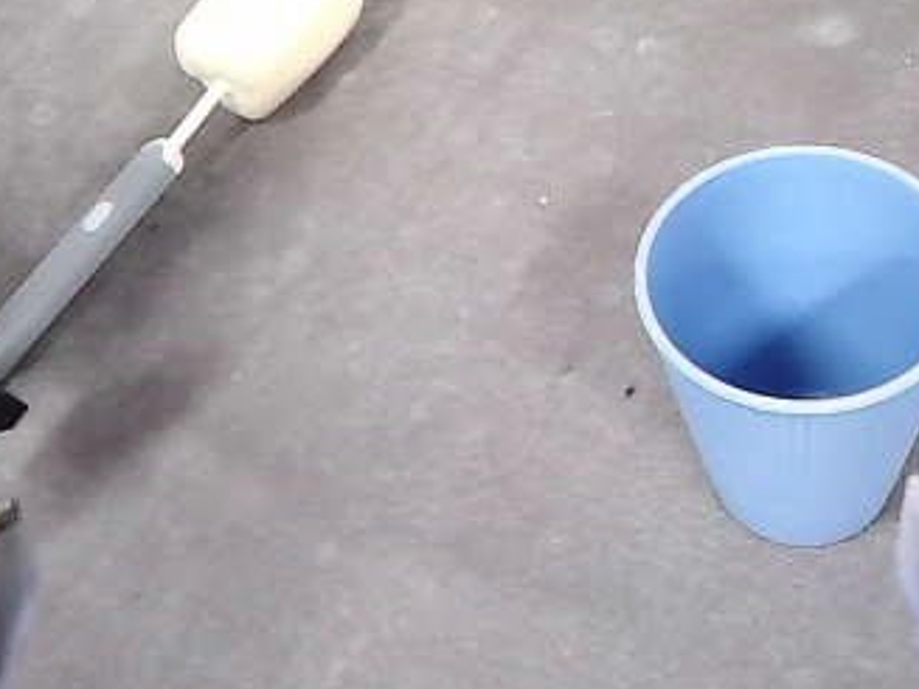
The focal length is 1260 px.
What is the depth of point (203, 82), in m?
0.538
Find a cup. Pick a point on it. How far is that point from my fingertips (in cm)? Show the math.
Where the fingertips would meet: pixel (476, 536), depth ~ 13.4 cm
Cup: pixel (802, 268), depth ~ 36.5 cm
Ahead = object depth - fingertip depth = 36.5 - 13.4 = 23.1 cm
Right of the fingertips ~ 9.4 cm
Down from the fingertips ~ -3.3 cm
Straight-line distance = sqrt(ahead**2 + right**2 + down**2) = sqrt(23.1**2 + 9.4**2 + (-3.3)**2) = 25.2 cm
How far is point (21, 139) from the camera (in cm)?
57.2
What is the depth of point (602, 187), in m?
0.487
